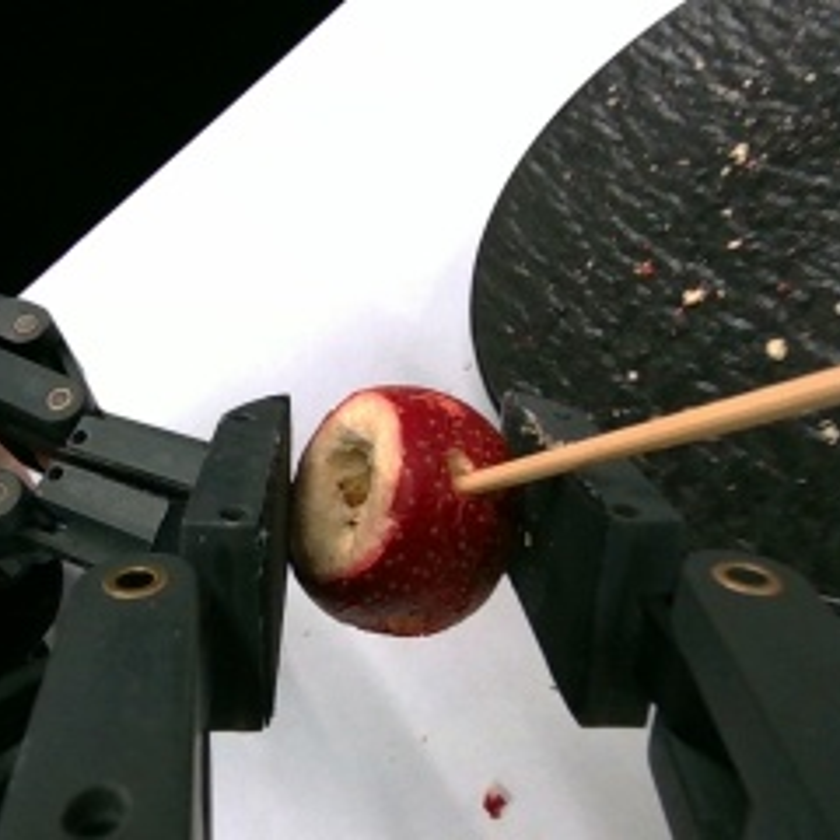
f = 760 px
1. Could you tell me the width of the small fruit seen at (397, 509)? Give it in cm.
2.5 centimeters.
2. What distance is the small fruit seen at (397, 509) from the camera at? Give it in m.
0.084 meters.
